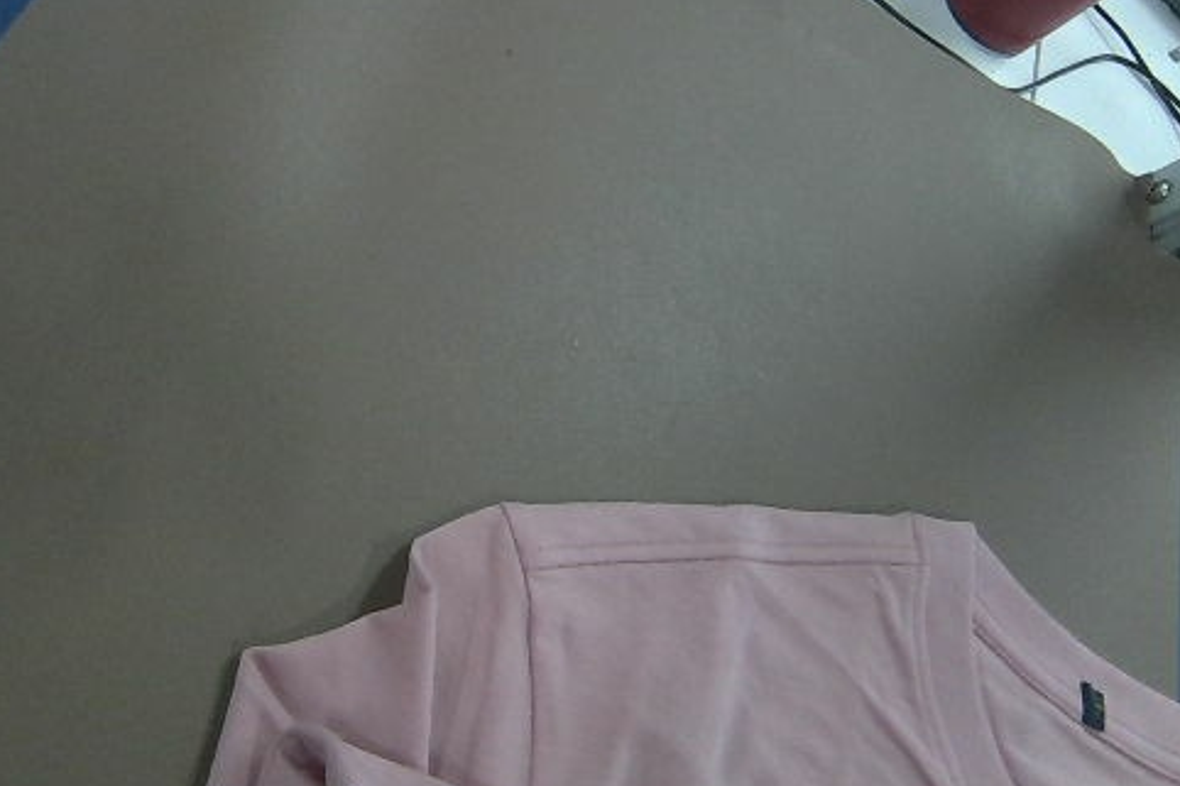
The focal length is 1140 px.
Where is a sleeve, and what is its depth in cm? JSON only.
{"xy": [388, 723], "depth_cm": 25.0}
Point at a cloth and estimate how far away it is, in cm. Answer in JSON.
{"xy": [591, 679], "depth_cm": 27.3}
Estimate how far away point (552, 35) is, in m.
0.353
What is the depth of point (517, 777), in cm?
25.8
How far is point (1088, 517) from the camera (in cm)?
36.0
